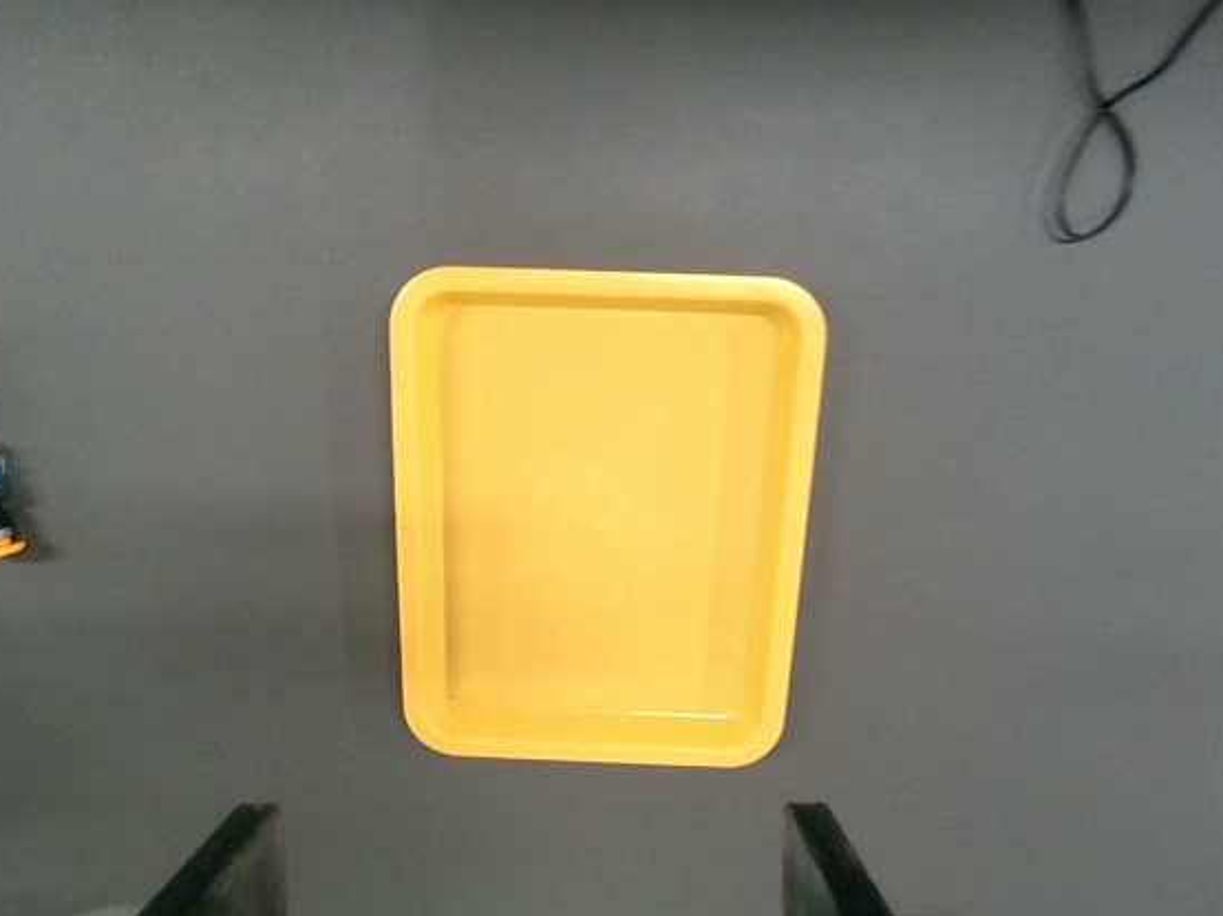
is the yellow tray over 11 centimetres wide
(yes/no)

Yes.

